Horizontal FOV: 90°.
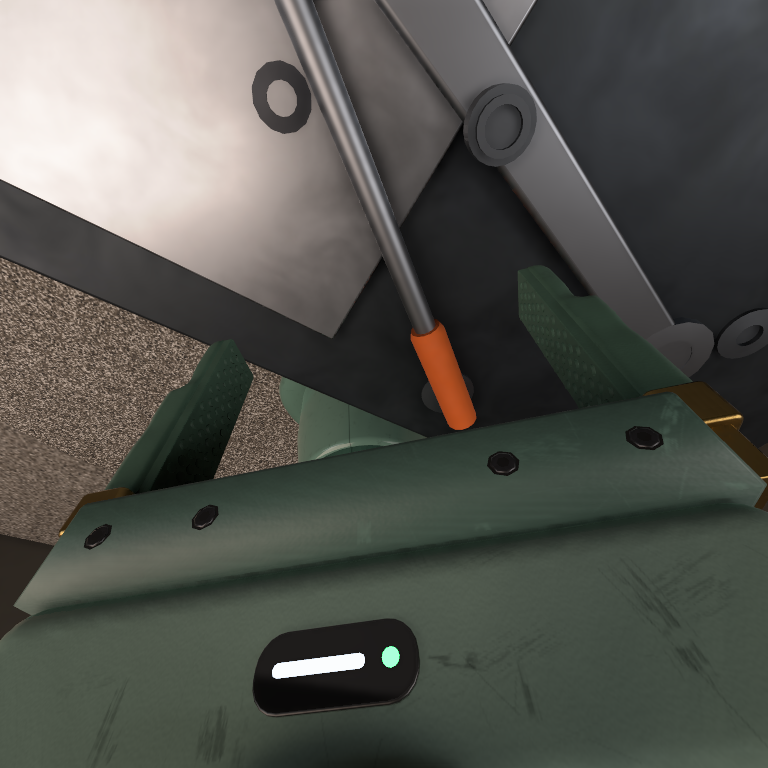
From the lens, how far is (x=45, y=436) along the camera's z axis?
143.5cm

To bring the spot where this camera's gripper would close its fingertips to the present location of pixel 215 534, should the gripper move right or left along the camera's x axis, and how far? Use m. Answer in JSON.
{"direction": "left", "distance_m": 0.024}

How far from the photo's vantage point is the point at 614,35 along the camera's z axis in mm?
198

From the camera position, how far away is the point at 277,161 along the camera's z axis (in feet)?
0.720

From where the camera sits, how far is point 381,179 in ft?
0.745

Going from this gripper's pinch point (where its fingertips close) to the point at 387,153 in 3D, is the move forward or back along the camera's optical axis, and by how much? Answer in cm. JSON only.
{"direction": "forward", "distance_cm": 6.8}

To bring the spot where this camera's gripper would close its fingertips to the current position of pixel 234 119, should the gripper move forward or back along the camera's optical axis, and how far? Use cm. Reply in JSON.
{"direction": "forward", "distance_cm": 5.6}

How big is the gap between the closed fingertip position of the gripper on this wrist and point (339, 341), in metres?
0.157

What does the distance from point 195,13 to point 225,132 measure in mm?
47

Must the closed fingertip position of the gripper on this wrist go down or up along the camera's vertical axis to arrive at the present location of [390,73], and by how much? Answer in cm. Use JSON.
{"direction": "up", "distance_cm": 13.8}

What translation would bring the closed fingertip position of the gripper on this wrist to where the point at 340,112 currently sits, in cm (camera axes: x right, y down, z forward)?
(-1.8, -11.3, 4.0)

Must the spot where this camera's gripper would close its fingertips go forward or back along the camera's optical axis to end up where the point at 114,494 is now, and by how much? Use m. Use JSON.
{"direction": "back", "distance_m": 0.061}

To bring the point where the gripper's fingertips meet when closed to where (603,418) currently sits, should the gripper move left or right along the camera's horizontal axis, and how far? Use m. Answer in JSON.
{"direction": "right", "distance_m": 0.039}

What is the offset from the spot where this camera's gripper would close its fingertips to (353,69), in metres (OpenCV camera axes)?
(-0.012, -0.139, 0.045)

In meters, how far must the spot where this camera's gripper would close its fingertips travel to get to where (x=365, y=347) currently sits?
0.158

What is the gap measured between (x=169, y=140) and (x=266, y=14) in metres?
0.081

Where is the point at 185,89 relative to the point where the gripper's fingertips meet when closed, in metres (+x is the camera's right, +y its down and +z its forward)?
(-0.099, -0.130, 0.047)

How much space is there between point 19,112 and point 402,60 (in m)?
0.203

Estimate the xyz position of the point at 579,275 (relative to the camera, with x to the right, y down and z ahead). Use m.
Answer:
(0.136, -0.075, 0.265)

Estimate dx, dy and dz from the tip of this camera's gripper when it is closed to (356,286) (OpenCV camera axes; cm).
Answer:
(-1.6, -4.6, 11.6)
